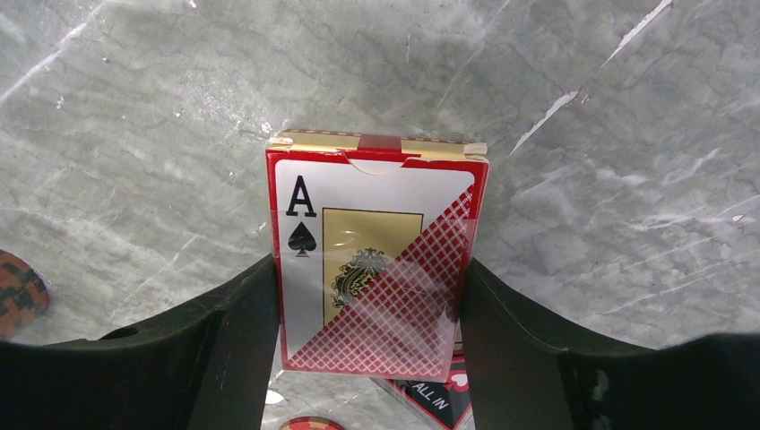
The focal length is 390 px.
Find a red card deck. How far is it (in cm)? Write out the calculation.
Location: (375, 196)
Edges: (273, 248), (468, 264)
Apparent size = √((468 − 273)² + (264 − 248)²) = 196 px
Real size ≈ 6.2 cm
Distance = focal length × real size ÷ apparent size = 390 × 6.2 ÷ 196 = 12.3 cm
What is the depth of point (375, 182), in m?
0.112
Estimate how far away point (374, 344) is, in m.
0.138
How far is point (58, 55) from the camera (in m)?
0.121
